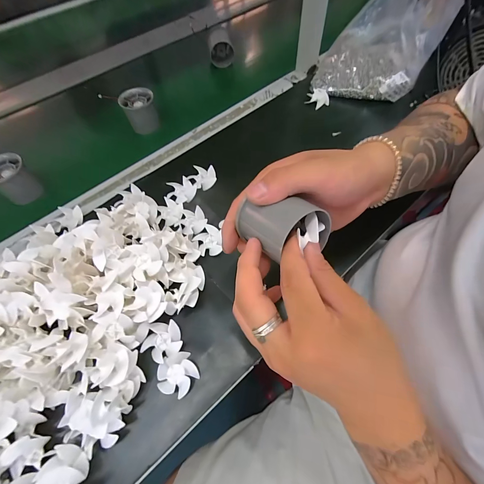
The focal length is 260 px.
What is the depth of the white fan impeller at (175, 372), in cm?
27.3
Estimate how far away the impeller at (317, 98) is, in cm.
48.5
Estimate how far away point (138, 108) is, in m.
0.424
